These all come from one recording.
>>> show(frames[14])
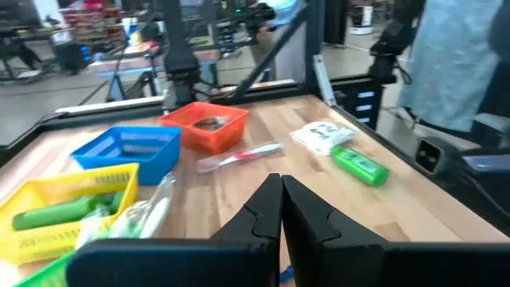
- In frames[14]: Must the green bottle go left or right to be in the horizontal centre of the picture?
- Left.
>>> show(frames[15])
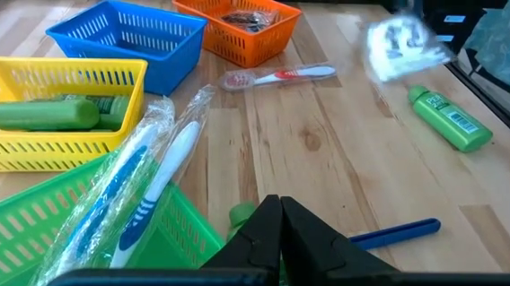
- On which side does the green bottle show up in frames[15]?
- Right.
